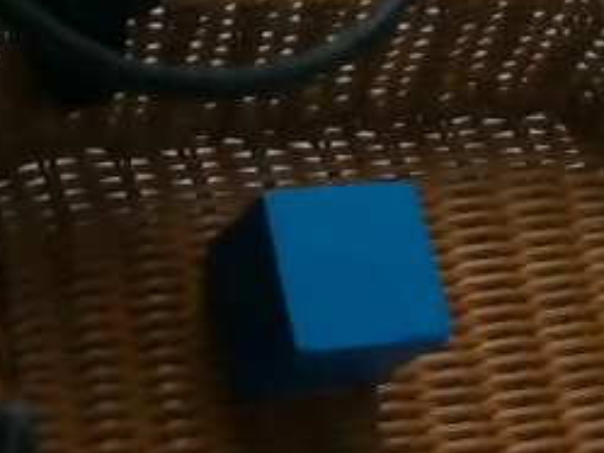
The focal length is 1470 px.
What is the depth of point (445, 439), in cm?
48.9
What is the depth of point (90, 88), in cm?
46.8
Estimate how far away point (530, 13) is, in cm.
50.8
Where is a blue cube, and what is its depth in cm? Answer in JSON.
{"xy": [323, 277], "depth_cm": 44.0}
